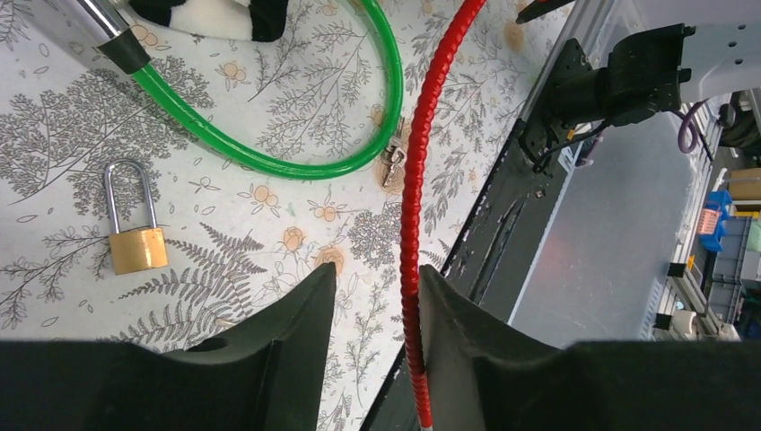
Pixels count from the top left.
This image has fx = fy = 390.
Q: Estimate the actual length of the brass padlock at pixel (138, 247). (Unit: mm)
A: 73
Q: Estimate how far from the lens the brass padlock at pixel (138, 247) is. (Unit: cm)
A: 24.4
